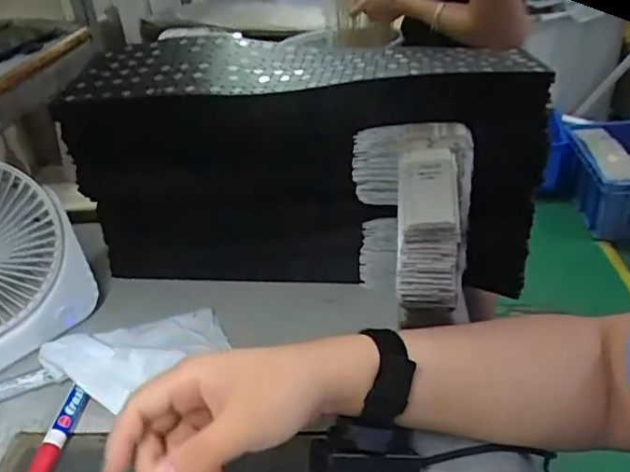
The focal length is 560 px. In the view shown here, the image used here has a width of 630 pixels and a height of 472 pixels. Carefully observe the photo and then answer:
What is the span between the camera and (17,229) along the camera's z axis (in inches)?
19.78

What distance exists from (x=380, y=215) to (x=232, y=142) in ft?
0.520

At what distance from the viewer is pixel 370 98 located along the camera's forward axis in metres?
0.457

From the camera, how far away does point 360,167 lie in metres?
0.490

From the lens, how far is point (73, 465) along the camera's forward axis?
0.434m

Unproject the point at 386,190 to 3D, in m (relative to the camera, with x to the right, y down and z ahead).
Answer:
(0.065, -0.041, 0.507)

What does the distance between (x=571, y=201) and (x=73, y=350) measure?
2669mm

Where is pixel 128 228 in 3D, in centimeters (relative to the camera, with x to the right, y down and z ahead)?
(-19.6, -0.8, 58.8)

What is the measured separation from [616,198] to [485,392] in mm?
2316

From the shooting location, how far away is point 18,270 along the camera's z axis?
51.3 centimetres

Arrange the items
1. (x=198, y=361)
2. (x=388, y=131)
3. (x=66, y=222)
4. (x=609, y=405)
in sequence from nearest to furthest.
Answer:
1. (x=198, y=361)
2. (x=609, y=405)
3. (x=388, y=131)
4. (x=66, y=222)

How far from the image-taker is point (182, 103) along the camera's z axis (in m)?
0.483

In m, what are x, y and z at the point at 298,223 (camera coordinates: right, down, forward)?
(-0.017, -0.013, 0.557)

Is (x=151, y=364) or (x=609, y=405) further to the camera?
(x=151, y=364)

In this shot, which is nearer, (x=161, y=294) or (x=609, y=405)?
(x=609, y=405)

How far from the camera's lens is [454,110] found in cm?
45.7

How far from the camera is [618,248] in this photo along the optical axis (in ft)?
8.205

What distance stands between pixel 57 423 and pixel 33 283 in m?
0.142

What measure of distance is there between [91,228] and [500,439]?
452 millimetres

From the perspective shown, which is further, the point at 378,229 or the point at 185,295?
the point at 185,295

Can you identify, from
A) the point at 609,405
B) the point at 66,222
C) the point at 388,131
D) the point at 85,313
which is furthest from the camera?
the point at 85,313

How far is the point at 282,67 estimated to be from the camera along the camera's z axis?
0.514 meters

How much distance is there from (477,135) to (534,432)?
23.5cm
